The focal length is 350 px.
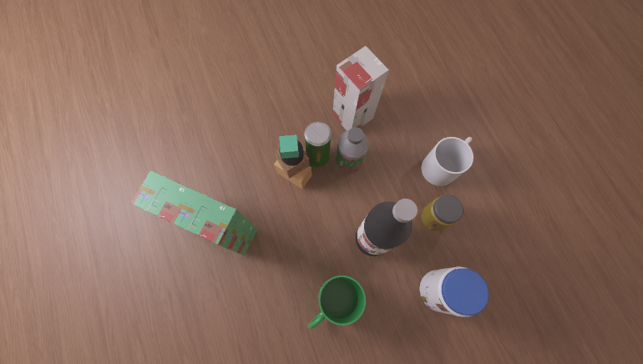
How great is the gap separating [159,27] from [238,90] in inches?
11.27

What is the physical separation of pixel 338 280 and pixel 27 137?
2.602ft

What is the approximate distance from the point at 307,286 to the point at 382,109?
1.464ft

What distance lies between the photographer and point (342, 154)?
0.713m

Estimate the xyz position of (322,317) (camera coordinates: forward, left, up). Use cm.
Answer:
(63.2, -0.2, -24.1)

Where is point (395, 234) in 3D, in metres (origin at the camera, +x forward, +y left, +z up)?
(0.546, -0.114, -0.080)

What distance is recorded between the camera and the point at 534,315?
72.6 centimetres

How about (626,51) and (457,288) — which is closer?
(457,288)

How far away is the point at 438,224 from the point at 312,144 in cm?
29.9

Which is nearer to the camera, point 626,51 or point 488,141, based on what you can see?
point 488,141

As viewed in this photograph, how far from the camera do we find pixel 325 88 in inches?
34.18

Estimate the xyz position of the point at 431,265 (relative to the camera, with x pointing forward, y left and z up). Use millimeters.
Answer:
(751, -232, -177)

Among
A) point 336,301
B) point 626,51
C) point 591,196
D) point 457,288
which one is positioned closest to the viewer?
point 457,288

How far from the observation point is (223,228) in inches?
21.99

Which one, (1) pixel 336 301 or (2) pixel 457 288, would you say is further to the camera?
(1) pixel 336 301

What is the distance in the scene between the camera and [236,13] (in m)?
0.929

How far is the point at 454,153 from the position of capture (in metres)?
0.786

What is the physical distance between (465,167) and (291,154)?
0.369 m

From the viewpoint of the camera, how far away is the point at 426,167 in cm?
77.7

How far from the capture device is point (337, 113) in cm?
81.1

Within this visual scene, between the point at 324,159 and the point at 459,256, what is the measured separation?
356 mm

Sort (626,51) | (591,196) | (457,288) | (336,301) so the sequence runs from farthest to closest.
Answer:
1. (626,51)
2. (591,196)
3. (336,301)
4. (457,288)

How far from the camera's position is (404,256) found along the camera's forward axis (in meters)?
0.755
